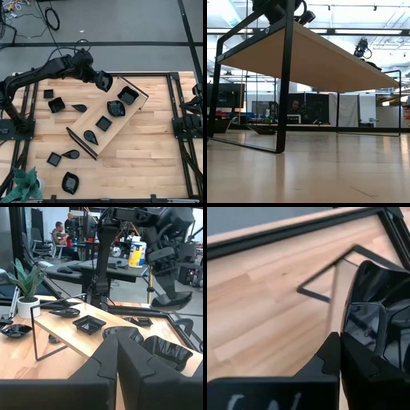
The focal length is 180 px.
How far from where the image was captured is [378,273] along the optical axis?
12.1cm

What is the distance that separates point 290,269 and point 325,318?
122mm

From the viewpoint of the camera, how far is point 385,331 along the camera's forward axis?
12.1 centimetres

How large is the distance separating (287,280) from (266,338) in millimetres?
116

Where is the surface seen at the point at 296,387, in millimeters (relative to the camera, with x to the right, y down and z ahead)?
(-2, 15, 34)

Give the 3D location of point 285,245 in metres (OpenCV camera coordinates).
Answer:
(-0.046, -0.125, 0.369)

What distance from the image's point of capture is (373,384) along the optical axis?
5.3 cm

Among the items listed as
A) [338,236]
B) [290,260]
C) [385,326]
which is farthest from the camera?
[338,236]

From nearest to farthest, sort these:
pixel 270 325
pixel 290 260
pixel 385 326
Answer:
pixel 385 326 → pixel 270 325 → pixel 290 260

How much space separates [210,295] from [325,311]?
20.8 cm

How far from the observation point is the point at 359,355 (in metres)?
0.073

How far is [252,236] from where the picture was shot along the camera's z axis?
1.094 feet

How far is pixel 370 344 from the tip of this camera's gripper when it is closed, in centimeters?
2.6

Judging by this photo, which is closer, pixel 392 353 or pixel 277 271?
pixel 392 353

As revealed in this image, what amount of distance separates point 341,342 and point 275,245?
1.034 ft

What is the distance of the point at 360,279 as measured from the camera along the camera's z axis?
0.393ft

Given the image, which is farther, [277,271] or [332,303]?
[277,271]

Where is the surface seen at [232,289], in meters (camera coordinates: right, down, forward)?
(-0.125, -0.031, 0.314)

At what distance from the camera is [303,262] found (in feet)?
1.242

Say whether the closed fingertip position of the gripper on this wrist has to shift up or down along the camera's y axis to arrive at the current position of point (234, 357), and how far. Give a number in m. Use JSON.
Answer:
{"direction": "down", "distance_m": 0.058}

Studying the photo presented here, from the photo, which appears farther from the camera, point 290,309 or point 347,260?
point 290,309

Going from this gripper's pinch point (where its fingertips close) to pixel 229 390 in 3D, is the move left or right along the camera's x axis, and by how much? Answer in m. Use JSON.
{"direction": "left", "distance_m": 0.034}

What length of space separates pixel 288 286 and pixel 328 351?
288mm

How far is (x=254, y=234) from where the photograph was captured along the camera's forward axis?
1.101 ft

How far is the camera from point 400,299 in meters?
0.122

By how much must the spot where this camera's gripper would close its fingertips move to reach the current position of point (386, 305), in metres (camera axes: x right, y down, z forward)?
(0.034, -0.022, 0.014)

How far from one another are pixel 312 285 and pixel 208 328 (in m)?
0.199
